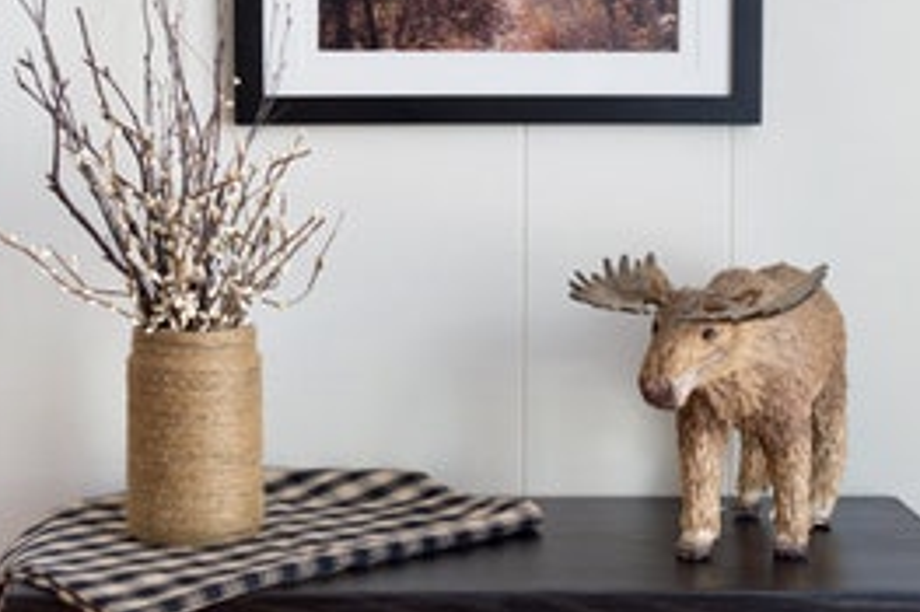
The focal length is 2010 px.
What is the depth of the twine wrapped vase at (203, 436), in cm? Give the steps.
Edges: (194, 331), (194, 547)
Real span ≈ 22.1 cm
Span in the image = 547 - 331 = 216 px
Depth = focal length * real span / span in the image = 2010 * 22.1 / 216 = 205.7 cm
